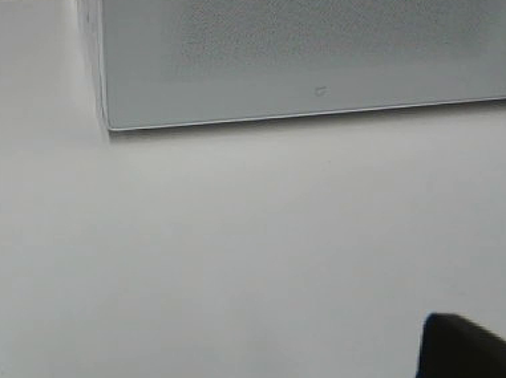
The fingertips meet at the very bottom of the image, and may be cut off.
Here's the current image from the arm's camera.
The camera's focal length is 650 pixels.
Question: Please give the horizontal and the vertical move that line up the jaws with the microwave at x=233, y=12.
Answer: Right: 5.6 centimeters; up: 3.0 centimeters

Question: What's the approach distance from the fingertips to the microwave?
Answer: 35.9 centimeters

